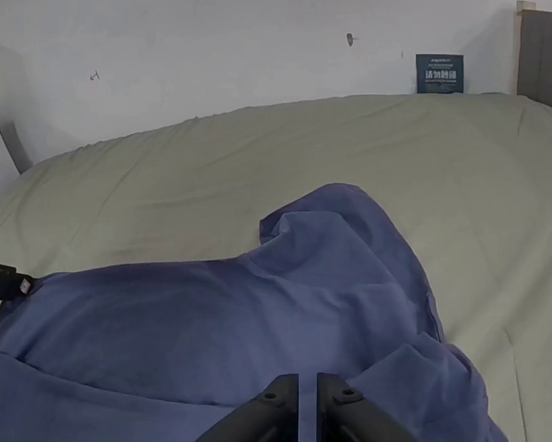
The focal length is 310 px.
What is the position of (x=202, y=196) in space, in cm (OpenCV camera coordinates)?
(-12.6, -4.2, 52.4)

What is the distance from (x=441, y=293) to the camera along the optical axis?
272mm

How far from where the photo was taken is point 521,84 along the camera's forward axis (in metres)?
0.743

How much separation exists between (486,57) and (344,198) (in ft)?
3.207

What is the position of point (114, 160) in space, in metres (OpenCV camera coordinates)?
(-0.470, -0.181, 0.834)

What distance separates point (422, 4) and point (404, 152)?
2.298ft

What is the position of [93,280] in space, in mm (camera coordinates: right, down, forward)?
(-251, 76, 379)

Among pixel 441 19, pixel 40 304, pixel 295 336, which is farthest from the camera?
pixel 441 19

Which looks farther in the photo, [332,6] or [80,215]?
[332,6]

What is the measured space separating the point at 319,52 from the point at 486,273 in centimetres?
92.2

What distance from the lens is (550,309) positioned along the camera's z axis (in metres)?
0.218

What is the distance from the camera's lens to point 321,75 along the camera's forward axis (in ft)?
3.263

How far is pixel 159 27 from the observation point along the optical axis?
942 mm

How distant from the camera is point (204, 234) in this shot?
43.1 cm

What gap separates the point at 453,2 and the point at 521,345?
1.079 m

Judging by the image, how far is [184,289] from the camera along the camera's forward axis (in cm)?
33.9

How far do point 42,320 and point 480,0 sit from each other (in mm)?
1385

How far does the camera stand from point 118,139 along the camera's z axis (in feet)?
3.413

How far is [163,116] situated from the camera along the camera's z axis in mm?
1140

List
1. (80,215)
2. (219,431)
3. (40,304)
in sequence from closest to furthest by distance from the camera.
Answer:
(219,431) → (40,304) → (80,215)

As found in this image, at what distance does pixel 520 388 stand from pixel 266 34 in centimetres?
109.9

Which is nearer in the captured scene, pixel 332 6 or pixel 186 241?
pixel 186 241

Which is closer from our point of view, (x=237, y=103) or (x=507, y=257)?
(x=507, y=257)
